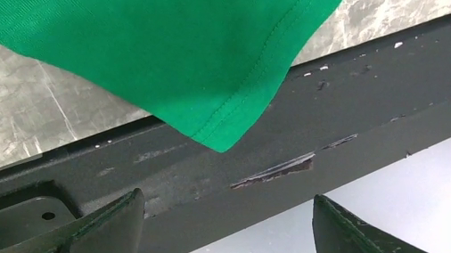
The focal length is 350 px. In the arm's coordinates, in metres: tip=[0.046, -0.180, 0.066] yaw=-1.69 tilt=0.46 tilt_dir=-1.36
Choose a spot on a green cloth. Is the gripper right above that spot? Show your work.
Green cloth: pixel (192, 29)
Spot straight below the gripper: (188, 129)
Offset right in the image ≈ 0.008 m
Offset up in the image ≈ 0.052 m
Image right, in the arm's axes = (cos(yaw), sin(yaw)) = (cos(-1.69), sin(-1.69)) = (-0.119, -0.993)
Image up, in the arm's axes = (-sin(yaw), cos(yaw)) = (0.993, -0.119)
Move = offset right × image right + offset up × image up = 0.008 × (-0.119, -0.993) + 0.052 × (0.993, -0.119) = (0.051, -0.014) m
Goal = tip + move = (0.046, -0.180) + (0.051, -0.014) = (0.097, -0.194) m
Length of the move = √(0.051² + (-0.014)²) = 0.053 m
Lined up (within 0.02 m)? 0.053 ≥ 0.02, so no
